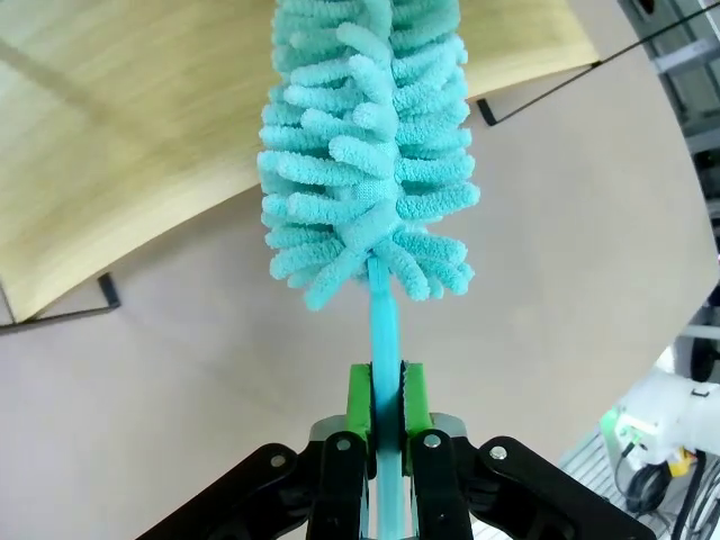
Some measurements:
The camera sees point 443,41 at a depth of 119 mm.
In this image, the depth of point 19,259 is roughly 146 mm.
The photo places point 566,255 at a depth of 414 mm.
In the comparison between point 609,511 and point 221,83, the closer to the camera is point 609,511.
